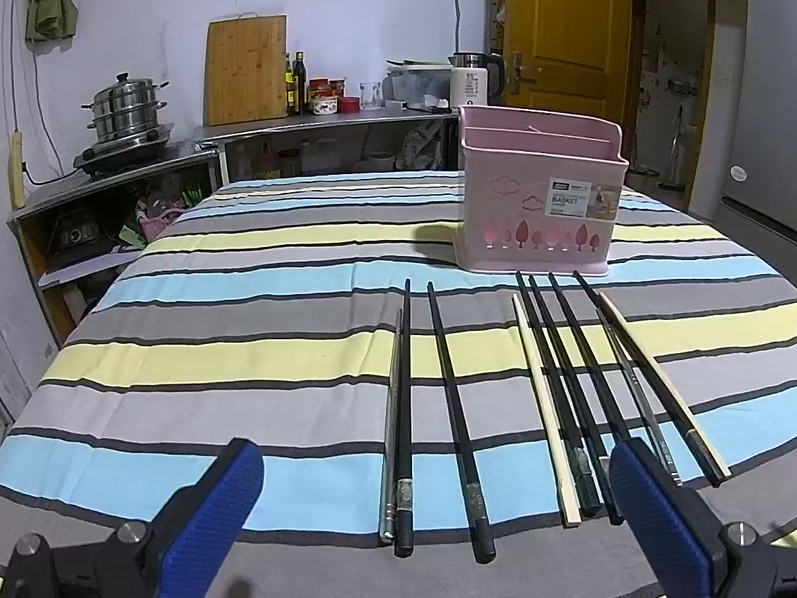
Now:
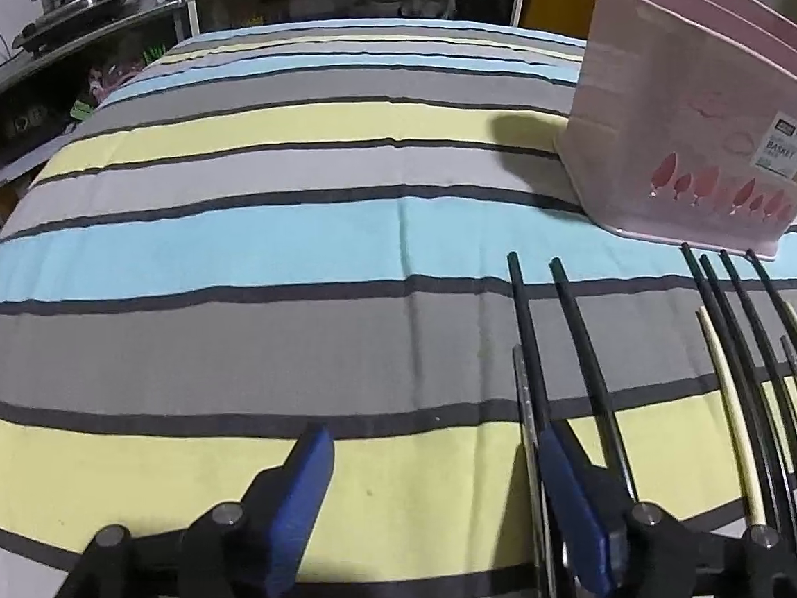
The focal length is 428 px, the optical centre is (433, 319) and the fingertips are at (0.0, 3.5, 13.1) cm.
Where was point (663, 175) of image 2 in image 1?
[491, 233]
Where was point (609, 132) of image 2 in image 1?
[465, 219]
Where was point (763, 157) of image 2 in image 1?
[554, 208]
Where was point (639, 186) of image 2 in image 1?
[480, 243]
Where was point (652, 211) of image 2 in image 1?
[496, 256]
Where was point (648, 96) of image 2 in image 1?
[472, 193]
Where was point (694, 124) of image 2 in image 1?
[500, 200]
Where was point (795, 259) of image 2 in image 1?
[627, 272]
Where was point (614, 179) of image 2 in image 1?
[468, 242]
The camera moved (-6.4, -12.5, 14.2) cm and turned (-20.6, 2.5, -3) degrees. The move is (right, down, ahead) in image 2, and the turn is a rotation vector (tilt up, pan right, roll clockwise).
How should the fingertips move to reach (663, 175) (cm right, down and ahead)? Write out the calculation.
Match in image 1: (491, 233)
Lens distortion: too large to triangulate
Depth by eye ≈ 16.9 cm
Right of the camera ≈ 10.6 cm
Down from the camera ≈ -6.6 cm
From the fingertips = (right, down, depth) − fingertips = (10.6, -6.6, 16.9) − (0.0, 3.5, 13.1) = (10.6, -10.1, 3.8) cm
Between the fingers? no
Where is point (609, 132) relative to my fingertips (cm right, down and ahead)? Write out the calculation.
Match in image 1: (465, 219)
Lens distortion: too large to triangulate
Depth by eye ≈ 17.5 cm
Right of the camera ≈ 8.2 cm
Down from the camera ≈ -8.7 cm
From the fingertips = (right, down, depth) − fingertips = (8.2, -8.7, 17.5) − (0.0, 3.5, 13.1) = (8.2, -12.2, 4.4) cm
Between the fingers? no
